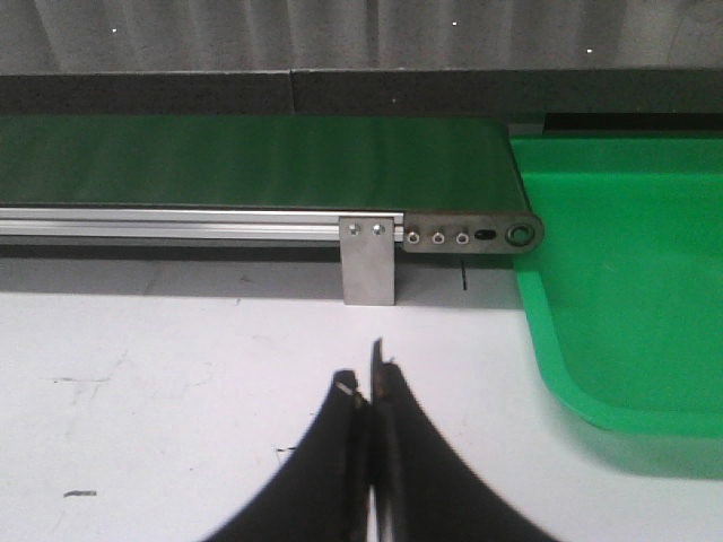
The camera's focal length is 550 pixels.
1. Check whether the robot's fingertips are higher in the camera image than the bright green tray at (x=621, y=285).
No
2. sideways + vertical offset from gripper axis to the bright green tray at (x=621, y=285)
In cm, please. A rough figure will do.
Right 17cm; down 8cm
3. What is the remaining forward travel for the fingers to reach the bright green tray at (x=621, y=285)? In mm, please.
About 252mm
